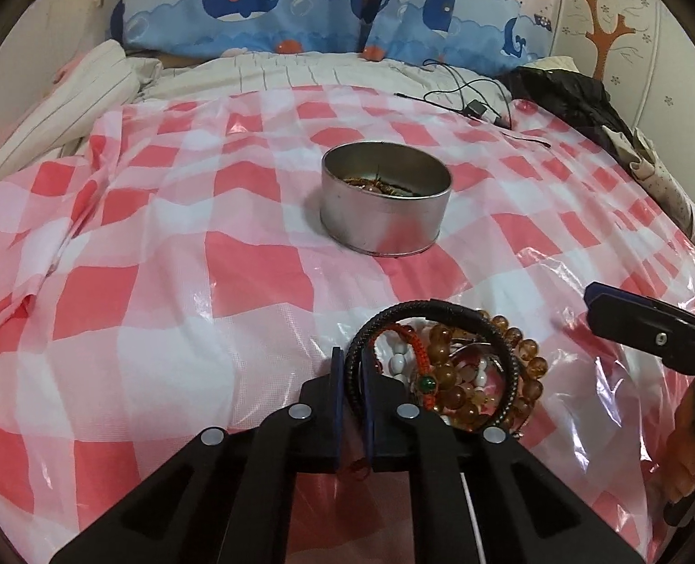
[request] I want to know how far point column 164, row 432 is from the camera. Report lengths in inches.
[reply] ~3 inches
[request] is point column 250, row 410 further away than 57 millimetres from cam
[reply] yes
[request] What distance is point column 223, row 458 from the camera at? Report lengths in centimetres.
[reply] ~6 centimetres
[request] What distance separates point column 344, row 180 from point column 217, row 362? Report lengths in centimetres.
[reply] ~18 centimetres
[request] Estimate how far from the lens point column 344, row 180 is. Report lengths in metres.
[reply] ~0.23 metres
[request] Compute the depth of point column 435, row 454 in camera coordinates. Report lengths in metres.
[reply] ~0.06 metres
